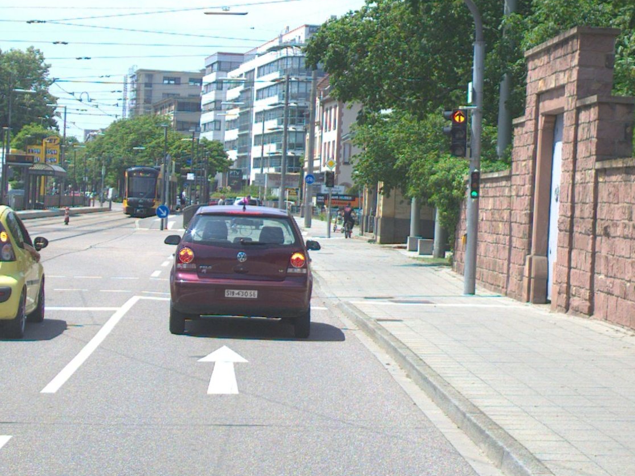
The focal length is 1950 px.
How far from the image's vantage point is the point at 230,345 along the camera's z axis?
66.0 feet

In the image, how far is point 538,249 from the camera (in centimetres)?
3091

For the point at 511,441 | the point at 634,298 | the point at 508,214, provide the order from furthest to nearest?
the point at 508,214 > the point at 634,298 > the point at 511,441

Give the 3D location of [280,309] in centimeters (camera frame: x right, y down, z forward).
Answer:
(-41, 78, 2154)

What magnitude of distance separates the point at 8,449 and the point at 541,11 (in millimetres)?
35163

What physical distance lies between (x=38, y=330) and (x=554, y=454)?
10.7 metres

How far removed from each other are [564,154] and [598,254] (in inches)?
181

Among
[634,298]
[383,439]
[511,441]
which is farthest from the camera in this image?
[634,298]

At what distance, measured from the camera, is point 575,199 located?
2935cm

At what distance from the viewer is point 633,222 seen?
2361cm

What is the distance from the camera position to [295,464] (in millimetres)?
11399

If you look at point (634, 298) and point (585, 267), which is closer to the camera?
point (634, 298)

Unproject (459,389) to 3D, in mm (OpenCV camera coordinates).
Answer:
(1083, 1153, 14897)

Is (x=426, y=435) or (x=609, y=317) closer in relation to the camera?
(x=426, y=435)

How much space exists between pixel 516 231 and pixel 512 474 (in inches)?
929

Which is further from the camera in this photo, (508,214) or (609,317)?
(508,214)

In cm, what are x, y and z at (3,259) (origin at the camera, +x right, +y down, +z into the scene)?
(-335, 23, 2071)

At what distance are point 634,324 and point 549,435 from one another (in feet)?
37.7

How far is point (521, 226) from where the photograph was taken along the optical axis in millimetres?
33982

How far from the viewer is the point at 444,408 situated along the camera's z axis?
14786 millimetres

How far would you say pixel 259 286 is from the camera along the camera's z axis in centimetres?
2145

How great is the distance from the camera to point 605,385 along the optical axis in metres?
15.5

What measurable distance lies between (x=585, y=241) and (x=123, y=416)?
1361cm
